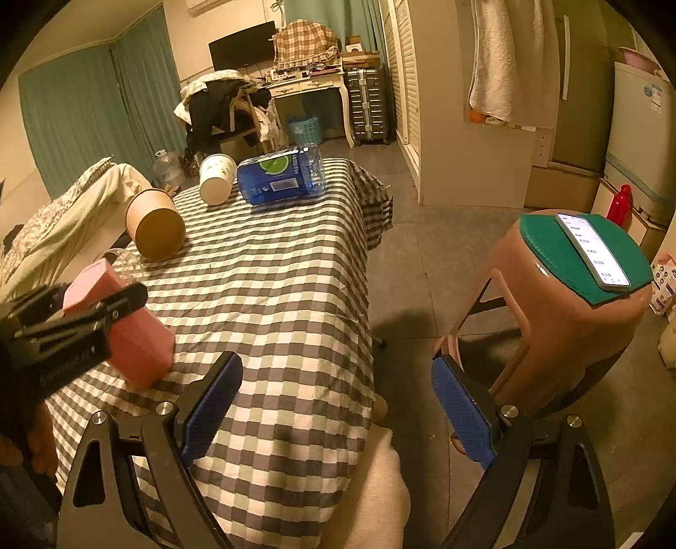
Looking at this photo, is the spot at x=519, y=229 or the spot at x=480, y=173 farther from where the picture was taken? Between the spot at x=519, y=229 and the spot at x=480, y=173, the object deeper in the scene is the spot at x=480, y=173.
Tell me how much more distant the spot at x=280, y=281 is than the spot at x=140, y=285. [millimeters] Along the optical axis, the spot at x=280, y=281 lies beyond the spot at x=140, y=285 by 83 mm.
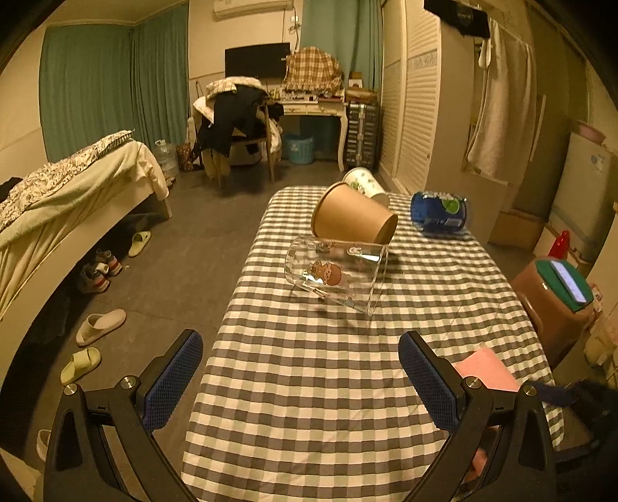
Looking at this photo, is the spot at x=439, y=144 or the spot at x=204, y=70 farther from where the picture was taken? Between the spot at x=439, y=144 and the spot at x=204, y=70, the object deeper in the scene is the spot at x=204, y=70.
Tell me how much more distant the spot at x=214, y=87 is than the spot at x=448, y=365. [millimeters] Along the optical axis, the spot at x=214, y=87 lies beyond the spot at x=448, y=365 by 1141 mm.
